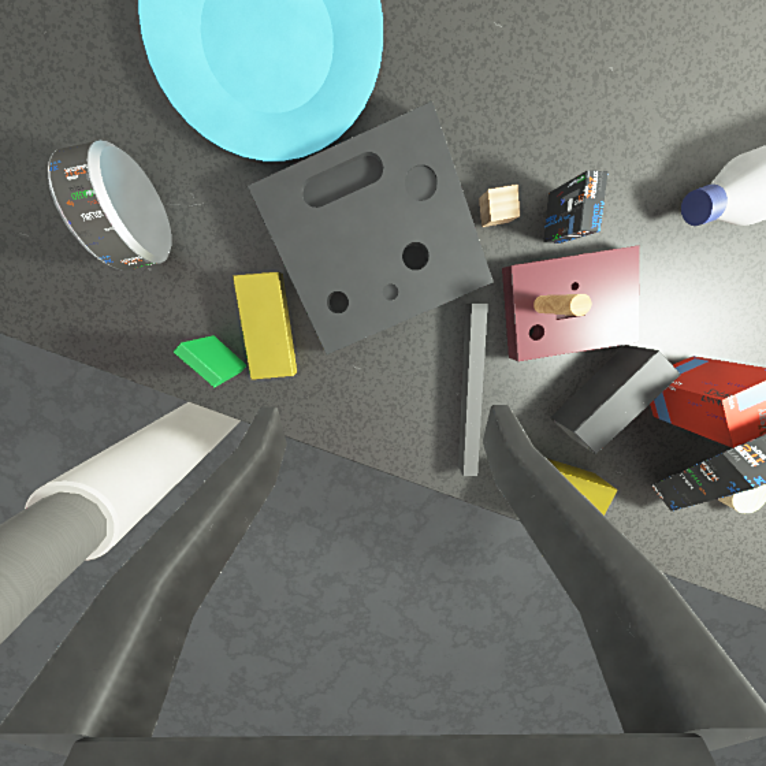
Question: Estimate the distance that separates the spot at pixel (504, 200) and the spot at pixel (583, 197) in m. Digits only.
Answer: 0.06

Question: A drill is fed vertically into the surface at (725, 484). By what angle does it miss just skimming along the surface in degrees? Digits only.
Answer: 0

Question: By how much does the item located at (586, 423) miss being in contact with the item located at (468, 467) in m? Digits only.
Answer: 0.08

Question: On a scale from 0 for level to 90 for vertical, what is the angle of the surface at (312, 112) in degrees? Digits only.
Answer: 21

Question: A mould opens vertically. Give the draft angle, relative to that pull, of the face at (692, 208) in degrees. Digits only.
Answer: 0

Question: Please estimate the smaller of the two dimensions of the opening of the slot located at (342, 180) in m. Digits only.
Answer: 0.02

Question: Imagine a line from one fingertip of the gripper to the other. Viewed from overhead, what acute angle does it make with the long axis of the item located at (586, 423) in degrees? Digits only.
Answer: 47

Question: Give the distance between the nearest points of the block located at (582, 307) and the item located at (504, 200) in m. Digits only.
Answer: 0.04

